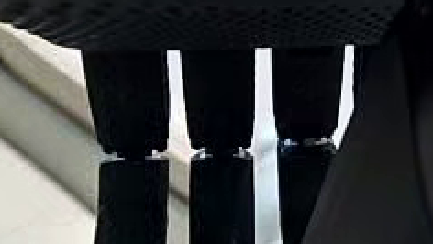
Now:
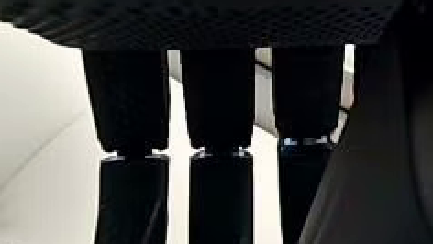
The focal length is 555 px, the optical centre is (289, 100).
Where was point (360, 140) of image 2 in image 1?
on the gripper
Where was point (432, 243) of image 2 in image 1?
on the gripper
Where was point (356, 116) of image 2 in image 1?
on the gripper
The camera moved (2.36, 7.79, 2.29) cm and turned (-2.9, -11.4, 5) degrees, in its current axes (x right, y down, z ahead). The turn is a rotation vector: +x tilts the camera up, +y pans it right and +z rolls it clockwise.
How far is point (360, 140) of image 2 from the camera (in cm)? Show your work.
Match in image 1: it moves with the camera, so can't triangulate
Depth: about 6.7 cm
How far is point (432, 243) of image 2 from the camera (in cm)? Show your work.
Match in image 1: it moves with the camera, so can't triangulate
Depth: about 6.0 cm
